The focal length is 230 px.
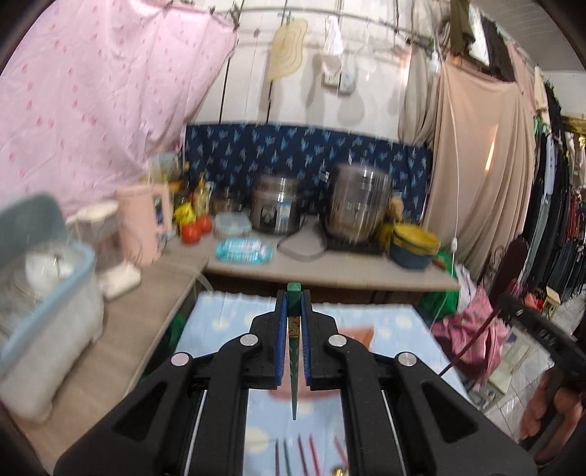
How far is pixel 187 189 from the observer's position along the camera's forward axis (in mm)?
1036

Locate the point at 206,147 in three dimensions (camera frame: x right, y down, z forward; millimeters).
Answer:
(-495, -511, 1132)

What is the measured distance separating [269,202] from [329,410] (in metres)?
0.805

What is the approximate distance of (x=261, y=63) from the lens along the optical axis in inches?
40.32

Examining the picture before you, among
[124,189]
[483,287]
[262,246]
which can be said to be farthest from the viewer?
[483,287]

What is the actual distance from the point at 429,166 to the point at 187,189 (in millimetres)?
1349

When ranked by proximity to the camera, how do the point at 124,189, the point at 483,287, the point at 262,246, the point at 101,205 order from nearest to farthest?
the point at 101,205
the point at 124,189
the point at 262,246
the point at 483,287

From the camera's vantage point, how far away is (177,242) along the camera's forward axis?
840 mm

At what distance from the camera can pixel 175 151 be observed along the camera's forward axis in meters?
1.107

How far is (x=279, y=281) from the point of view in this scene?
74.5 centimetres

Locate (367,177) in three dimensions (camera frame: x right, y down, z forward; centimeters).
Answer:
(29.3, -23.9, 83.7)

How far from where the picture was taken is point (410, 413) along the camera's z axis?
4.0cm

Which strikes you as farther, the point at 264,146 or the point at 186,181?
the point at 264,146

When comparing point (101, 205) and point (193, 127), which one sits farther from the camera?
point (193, 127)

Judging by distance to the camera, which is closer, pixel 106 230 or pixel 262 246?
pixel 106 230

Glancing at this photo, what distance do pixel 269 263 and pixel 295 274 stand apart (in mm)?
111

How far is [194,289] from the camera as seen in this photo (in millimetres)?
627

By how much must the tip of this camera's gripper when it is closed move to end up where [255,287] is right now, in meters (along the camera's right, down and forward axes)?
(-0.150, 0.159, 0.725)

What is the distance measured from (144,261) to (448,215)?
148.6cm

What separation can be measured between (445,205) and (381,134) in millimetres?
575

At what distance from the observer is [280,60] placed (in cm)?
86.5

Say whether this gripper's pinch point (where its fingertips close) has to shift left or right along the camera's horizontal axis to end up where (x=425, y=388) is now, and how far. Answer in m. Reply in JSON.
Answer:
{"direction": "right", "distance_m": 0.040}

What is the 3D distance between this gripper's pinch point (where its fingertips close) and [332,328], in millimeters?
47

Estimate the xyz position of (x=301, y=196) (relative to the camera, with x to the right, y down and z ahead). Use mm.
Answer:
(37, -188, 1030)

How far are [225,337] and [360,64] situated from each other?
4.495 feet

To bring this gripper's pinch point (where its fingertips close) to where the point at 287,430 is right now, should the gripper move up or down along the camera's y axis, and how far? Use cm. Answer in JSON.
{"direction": "down", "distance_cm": 30.6}

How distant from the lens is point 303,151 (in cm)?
113.7
